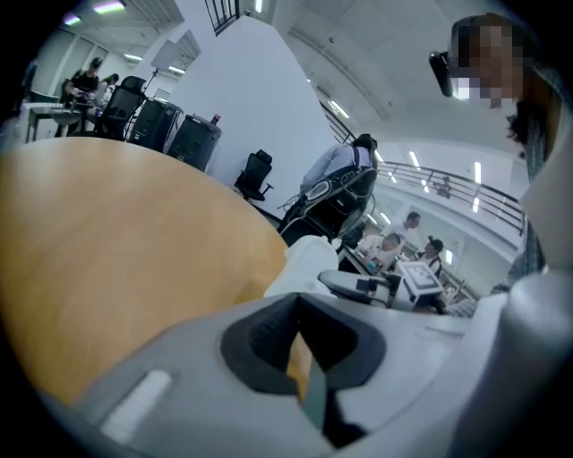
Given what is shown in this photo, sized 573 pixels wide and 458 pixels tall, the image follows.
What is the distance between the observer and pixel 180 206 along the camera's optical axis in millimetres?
267

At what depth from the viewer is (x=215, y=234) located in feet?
0.903

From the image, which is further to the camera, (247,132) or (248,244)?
(247,132)

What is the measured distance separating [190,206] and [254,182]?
2.019 meters

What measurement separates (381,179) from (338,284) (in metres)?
4.070

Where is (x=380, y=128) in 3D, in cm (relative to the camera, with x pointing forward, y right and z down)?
(372.1, 337.8, -369.1)

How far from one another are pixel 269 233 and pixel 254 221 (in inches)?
2.59

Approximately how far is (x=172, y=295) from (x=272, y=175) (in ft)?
7.949

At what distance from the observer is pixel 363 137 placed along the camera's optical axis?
0.771 m

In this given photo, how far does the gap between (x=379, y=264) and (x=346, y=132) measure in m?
4.240

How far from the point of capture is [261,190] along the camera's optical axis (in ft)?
7.719

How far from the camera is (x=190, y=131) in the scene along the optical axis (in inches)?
47.61

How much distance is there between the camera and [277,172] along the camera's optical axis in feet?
7.587

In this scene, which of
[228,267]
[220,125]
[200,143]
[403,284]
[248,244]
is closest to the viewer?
[403,284]

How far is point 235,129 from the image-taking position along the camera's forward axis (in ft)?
5.978

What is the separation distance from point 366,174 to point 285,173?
1.904 meters

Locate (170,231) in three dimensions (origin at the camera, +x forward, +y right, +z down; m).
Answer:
(0.197, -0.213, 0.005)

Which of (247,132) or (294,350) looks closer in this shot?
(294,350)

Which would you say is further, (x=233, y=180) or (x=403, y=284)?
(x=233, y=180)

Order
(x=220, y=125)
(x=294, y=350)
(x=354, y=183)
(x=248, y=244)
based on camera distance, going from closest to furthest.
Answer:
(x=294, y=350)
(x=248, y=244)
(x=354, y=183)
(x=220, y=125)

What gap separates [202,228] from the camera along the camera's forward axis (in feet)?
0.867

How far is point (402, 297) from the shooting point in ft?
0.358

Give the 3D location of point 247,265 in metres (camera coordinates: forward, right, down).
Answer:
(0.264, -0.085, 0.076)
